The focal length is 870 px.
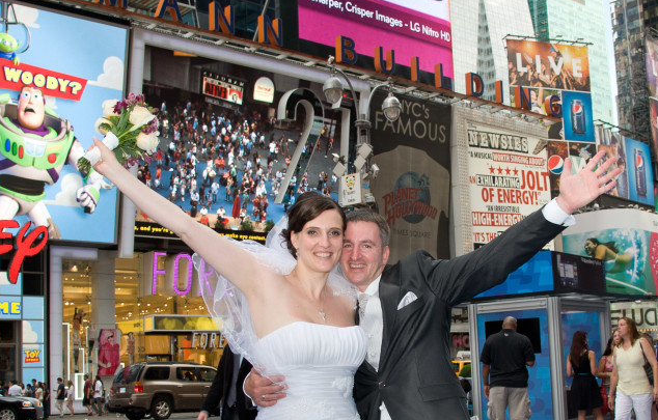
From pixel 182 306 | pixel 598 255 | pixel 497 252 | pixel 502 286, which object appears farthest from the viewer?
pixel 598 255

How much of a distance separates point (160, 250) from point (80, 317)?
4.44 metres

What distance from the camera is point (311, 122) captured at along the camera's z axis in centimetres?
3900

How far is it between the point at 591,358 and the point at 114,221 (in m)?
23.4

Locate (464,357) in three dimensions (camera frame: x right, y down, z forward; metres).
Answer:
(6.42, 7.00, 41.31)

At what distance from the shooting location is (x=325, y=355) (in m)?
3.60

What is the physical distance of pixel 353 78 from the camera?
41.2 meters

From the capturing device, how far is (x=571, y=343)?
13729mm

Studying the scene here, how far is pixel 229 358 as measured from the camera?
625cm

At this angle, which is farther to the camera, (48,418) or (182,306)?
(182,306)

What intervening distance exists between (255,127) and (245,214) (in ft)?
12.5

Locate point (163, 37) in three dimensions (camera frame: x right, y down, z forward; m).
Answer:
(-6.49, -6.76, 33.78)

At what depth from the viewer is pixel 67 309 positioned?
37.6 m

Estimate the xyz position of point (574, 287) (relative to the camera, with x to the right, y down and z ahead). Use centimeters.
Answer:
(364, 116, 1300)

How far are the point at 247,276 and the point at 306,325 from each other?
0.34 m

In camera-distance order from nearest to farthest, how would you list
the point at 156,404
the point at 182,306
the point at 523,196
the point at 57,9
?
the point at 156,404 < the point at 57,9 < the point at 182,306 < the point at 523,196

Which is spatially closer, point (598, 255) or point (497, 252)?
point (497, 252)

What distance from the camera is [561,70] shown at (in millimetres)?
55999

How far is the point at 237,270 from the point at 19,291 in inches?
1210

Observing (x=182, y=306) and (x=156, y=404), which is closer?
(x=156, y=404)

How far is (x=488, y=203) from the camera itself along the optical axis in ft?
153

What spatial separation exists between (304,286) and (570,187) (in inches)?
47.2

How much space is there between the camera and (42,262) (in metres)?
32.9
